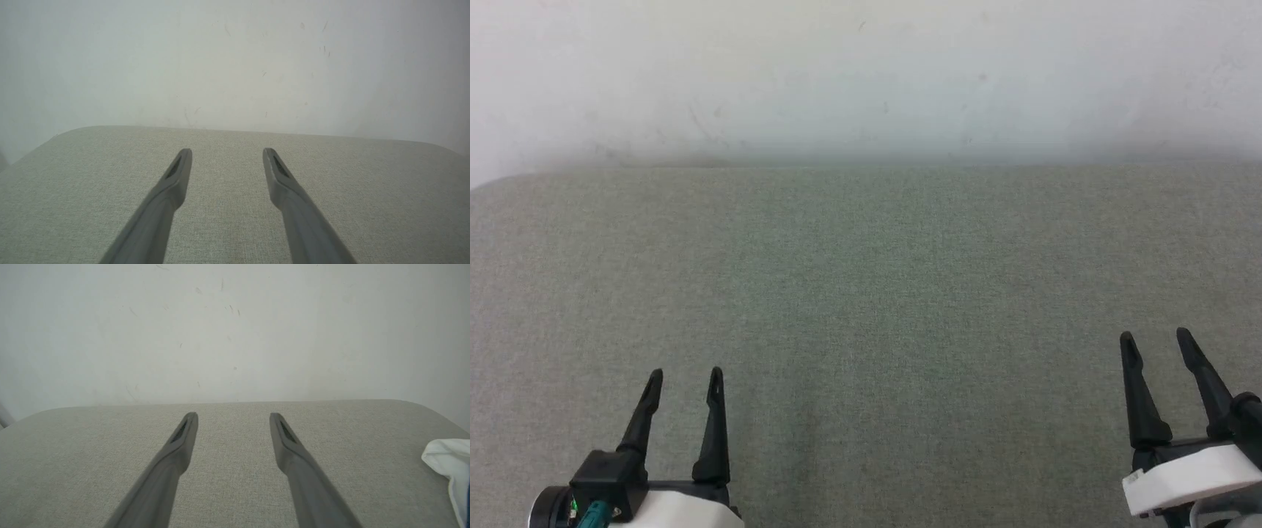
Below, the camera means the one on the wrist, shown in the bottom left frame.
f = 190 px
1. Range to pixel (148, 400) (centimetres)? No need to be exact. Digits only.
66
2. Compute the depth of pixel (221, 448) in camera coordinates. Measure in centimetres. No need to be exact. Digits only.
29
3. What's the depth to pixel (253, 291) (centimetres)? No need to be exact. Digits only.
44
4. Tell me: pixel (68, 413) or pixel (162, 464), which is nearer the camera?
pixel (162, 464)
